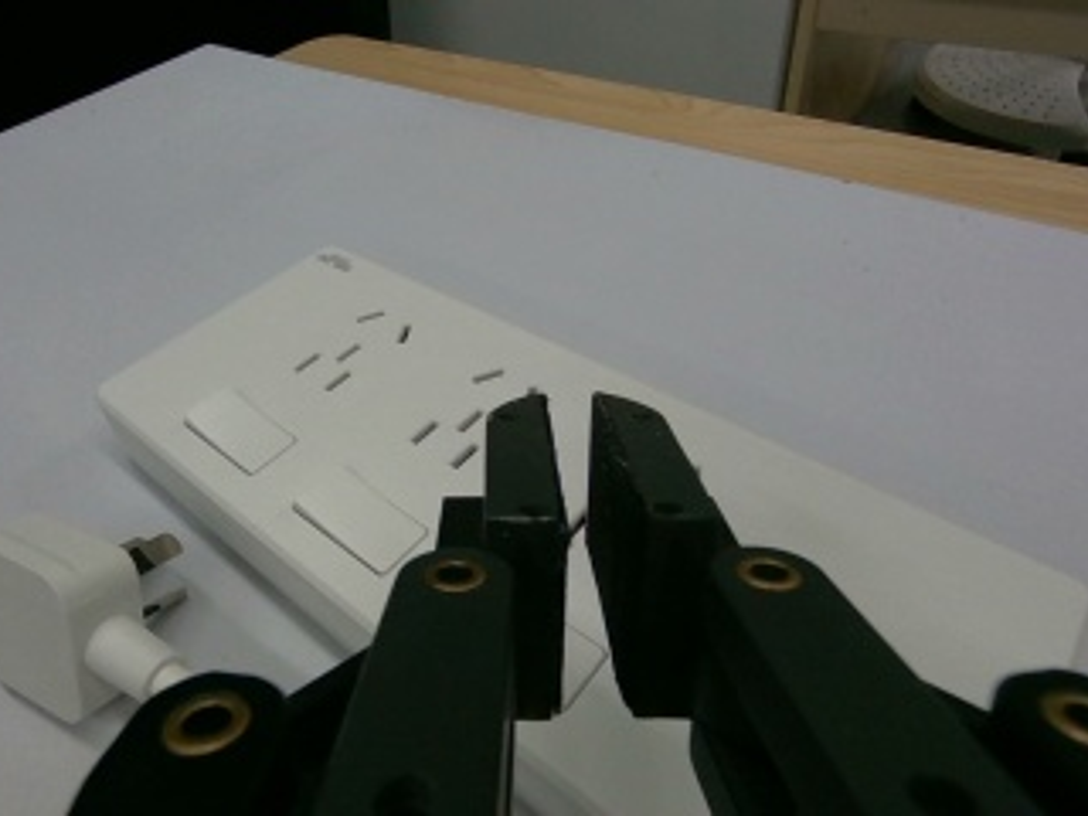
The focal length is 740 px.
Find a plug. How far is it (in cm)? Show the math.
Position in the image: (69, 647)
Endpoints: (67, 525), (82, 715)
Size in pixels = √((82 - 67)² + (715 - 525)²) = 191 px
Physical size ≈ 3.7 cm
Distance = focal length · physical size / size in pixels = 740 · 3.7 / 191 = 14.3 cm
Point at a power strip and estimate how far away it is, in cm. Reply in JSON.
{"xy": [297, 416], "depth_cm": 17.9}
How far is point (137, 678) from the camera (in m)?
0.14
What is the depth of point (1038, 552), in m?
0.16
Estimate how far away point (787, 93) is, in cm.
126.1
